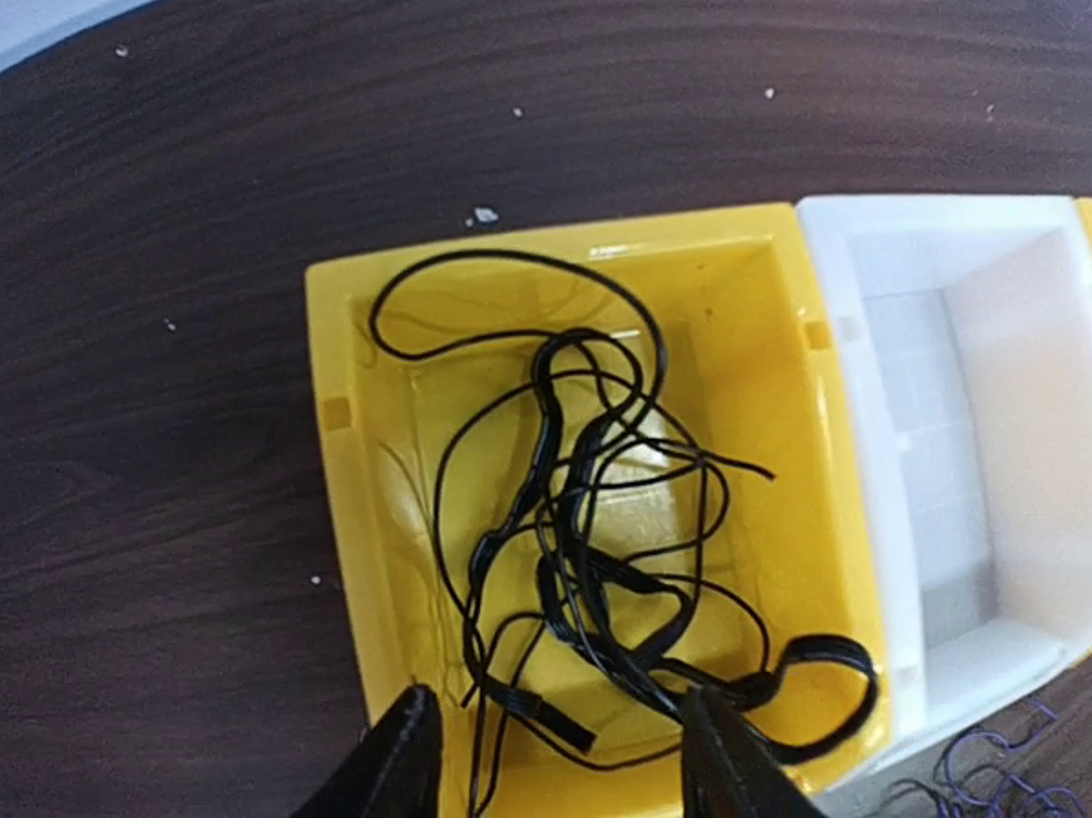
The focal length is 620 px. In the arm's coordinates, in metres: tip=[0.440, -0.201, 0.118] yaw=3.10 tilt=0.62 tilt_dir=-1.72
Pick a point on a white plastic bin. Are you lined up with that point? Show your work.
White plastic bin: pixel (974, 335)
Where the gripper would land if it went straight down: (538, 619)
Error right in the picture ~ 0.175 m
Error up in the picture ~ 0.100 m
Picture right, in the arm's axes = (cos(yaw), sin(yaw)) = (cos(3.10), sin(3.10)) = (-0.999, 0.042)
Picture up, in the arm's axes = (-sin(yaw), cos(yaw)) = (-0.042, -0.999)
Move = error right * picture right + error up * picture up = 0.175 * (-0.999, 0.042) + 0.100 * (-0.042, -0.999) = (-0.179, -0.093) m
Goal = tip + move = (0.440, -0.201) + (-0.179, -0.093) = (0.261, -0.294) m
Length of the move = sqrt((-0.179)**2 + (-0.093)**2) = 0.202 m
Lined up (within 0.02 m)? 0.202 >= 0.02, so no
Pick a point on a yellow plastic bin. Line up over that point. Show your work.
Yellow plastic bin: pixel (724, 278)
Where the gripper would land if it went straight down: (538, 619)
Error right in the picture ~ 0.048 m
Error up in the picture ~ 0.097 m
Picture right, in the arm's axes = (cos(yaw), sin(yaw)) = (cos(3.10), sin(3.10)) = (-0.999, 0.042)
Picture up, in the arm's axes = (-sin(yaw), cos(yaw)) = (-0.042, -0.999)
Move = error right * picture right + error up * picture up = 0.048 * (-0.999, 0.042) + 0.097 * (-0.042, -0.999) = (-0.052, -0.095) m
Goal = tip + move = (0.440, -0.201) + (-0.052, -0.095) = (0.388, -0.296) m
Length of the move = sqrt((-0.052)**2 + (-0.095)**2) = 0.108 m
Lined up already (within 0.02 m)? 0.108 >= 0.02, so no
